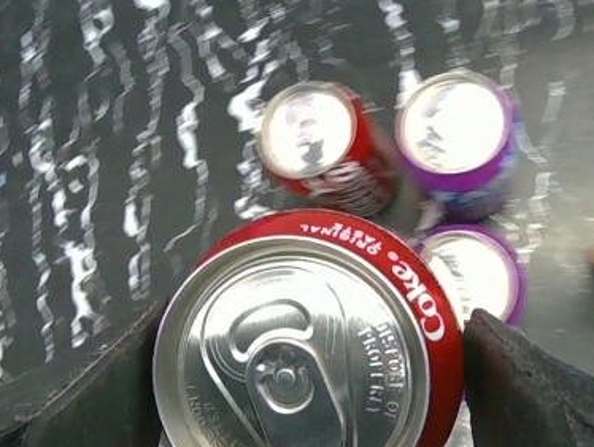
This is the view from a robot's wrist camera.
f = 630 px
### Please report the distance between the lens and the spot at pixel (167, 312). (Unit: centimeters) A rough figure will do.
About 12 cm from the camera.

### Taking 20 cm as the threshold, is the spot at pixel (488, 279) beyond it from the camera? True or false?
true

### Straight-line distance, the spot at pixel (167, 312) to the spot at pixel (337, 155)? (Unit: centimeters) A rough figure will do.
Somewhere around 22 cm.

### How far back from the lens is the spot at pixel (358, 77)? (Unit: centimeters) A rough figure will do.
That's 46 cm.

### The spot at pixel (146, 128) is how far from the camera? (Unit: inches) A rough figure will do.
Roughly 20 in.

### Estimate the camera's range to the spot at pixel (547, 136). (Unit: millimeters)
Maybe 407 mm.

